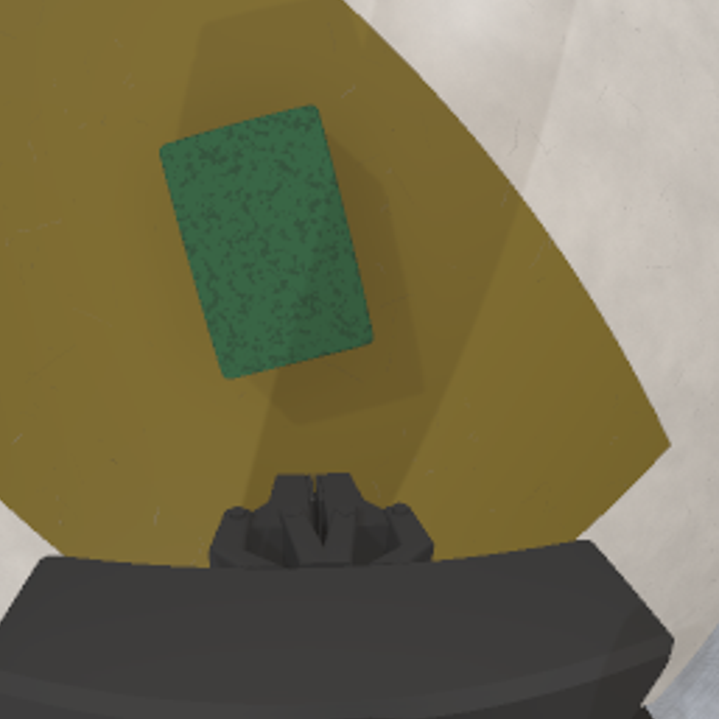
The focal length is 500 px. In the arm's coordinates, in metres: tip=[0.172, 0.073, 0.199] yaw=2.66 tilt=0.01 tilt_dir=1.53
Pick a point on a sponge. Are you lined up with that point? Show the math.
Sponge: at (267, 241)
Where the gripper would land: (299, 391)
Gap right in the image ≈ -0.016 m
Gap up in the image ≈ 0.078 m
Image right, in the arm's axes = (cos(yaw), sin(yaw)) = (cos(2.66), sin(2.66)) = (-0.886, 0.463)
Image up, in the arm's axes = (-sin(yaw), cos(yaw)) = (-0.463, -0.886)
Move = gap right · image right + gap up · image up = -0.016 · (-0.886, 0.463) + 0.078 · (-0.463, -0.886) = (-0.022, -0.077) m
New position = tip + move = (0.172, 0.073) + (-0.022, -0.077) = (0.150, -0.004) m
Length of the move = √((-0.022)² + (-0.077)²) = 0.080 m
Lined up (within 0.02 m)? 0.080 ≥ 0.02, so no
